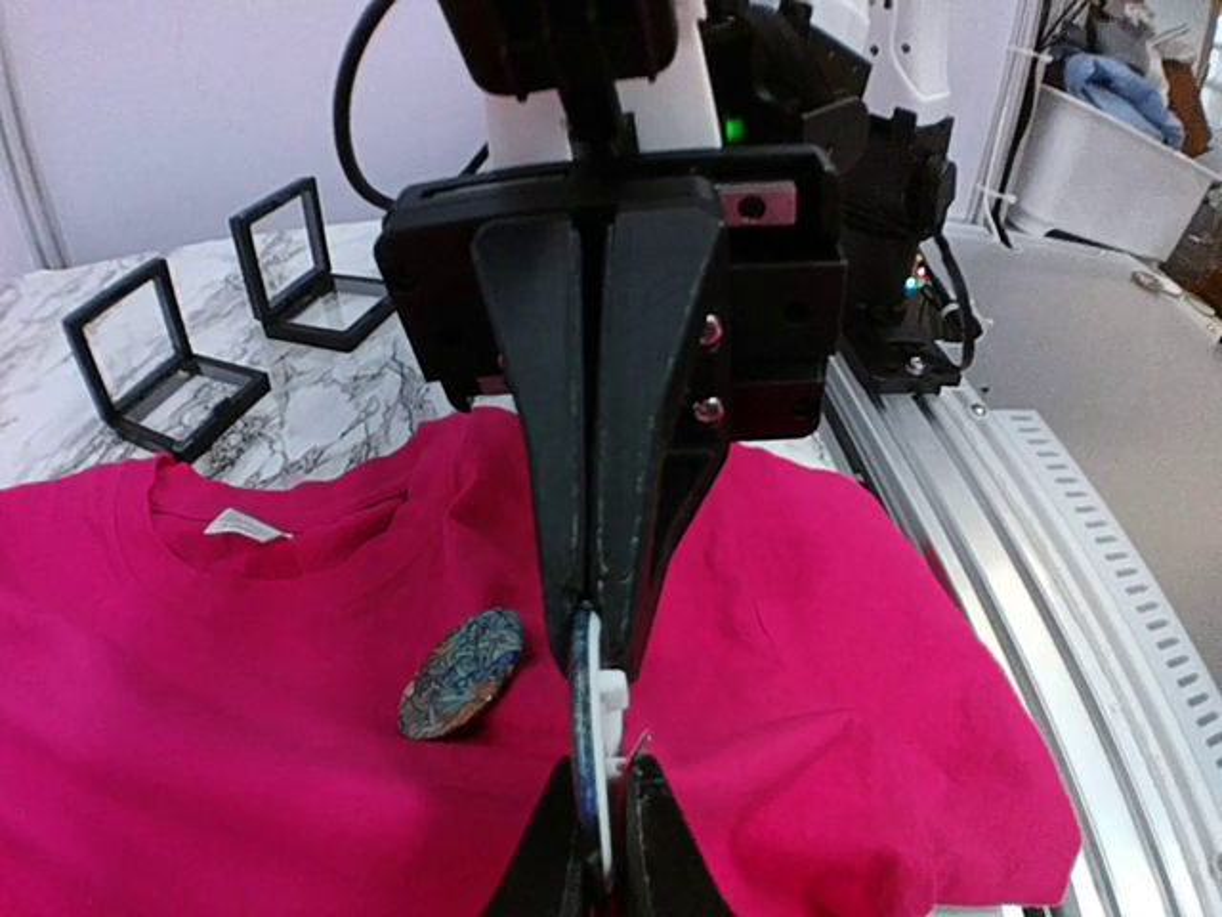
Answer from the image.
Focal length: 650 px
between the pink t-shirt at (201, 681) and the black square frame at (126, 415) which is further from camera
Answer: The black square frame
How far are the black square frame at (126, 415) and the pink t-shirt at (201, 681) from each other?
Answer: Approximately 18.9 centimeters
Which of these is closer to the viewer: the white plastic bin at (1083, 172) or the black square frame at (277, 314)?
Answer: The black square frame
